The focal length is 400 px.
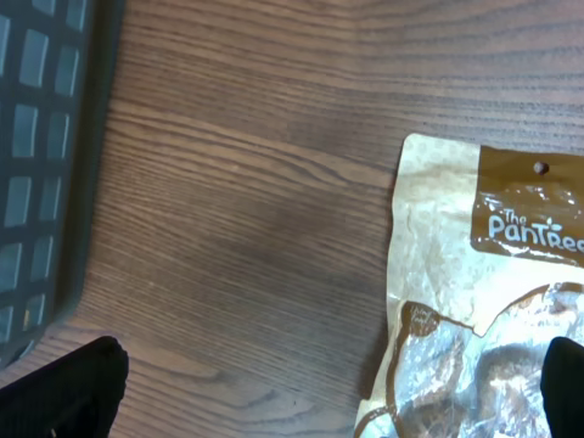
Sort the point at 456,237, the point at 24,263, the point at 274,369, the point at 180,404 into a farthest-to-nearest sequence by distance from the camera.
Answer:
the point at 180,404
the point at 274,369
the point at 24,263
the point at 456,237

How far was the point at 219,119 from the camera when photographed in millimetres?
265

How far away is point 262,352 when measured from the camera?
0.27 metres

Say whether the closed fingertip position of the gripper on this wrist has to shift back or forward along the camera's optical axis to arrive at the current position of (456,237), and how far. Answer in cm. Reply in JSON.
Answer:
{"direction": "forward", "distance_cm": 11.3}

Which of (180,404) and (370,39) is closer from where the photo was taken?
(370,39)

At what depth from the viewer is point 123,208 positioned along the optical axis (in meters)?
0.29

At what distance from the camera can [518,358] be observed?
8.07 inches

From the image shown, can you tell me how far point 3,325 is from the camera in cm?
22.4

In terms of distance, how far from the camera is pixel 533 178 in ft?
0.68

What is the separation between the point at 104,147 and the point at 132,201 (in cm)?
4.3

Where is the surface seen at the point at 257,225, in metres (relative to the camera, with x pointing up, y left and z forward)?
(-0.004, 0.022, 0.264)

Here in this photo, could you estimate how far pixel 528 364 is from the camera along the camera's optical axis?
20.3 cm

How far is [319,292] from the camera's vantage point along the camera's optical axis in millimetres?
256

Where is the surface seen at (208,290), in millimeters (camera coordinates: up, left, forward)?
(-49, 56, 277)

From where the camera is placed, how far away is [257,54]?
25.5 cm

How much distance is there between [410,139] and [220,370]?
7.89 inches

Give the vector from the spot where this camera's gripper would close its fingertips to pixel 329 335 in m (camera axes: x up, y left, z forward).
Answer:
(-0.042, -0.017, 0.162)

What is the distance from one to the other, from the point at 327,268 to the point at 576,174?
154 mm

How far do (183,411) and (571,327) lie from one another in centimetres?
25.8

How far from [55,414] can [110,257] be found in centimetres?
23.3

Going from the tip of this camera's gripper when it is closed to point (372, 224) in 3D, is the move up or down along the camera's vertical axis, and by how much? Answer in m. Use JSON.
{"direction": "up", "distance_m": 0.031}

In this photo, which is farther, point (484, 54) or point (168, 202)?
point (168, 202)

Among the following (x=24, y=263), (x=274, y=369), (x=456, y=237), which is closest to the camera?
(x=456, y=237)

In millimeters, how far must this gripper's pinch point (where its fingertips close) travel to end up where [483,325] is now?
154

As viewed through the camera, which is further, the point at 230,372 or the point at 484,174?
the point at 230,372

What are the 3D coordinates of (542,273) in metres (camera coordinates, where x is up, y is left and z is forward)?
(-0.028, -0.131, 0.195)

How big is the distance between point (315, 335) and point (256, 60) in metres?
0.18
